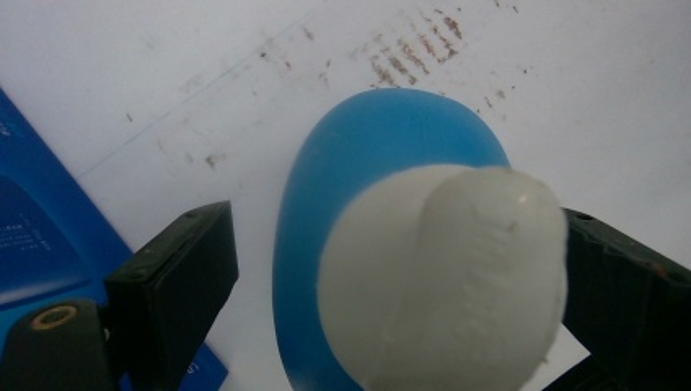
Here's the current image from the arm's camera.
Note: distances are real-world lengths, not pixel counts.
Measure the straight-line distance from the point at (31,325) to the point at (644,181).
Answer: ~318 mm.
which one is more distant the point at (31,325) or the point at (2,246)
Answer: The point at (2,246).
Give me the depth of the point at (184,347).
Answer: ~71 mm.
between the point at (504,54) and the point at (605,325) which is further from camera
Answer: The point at (504,54).
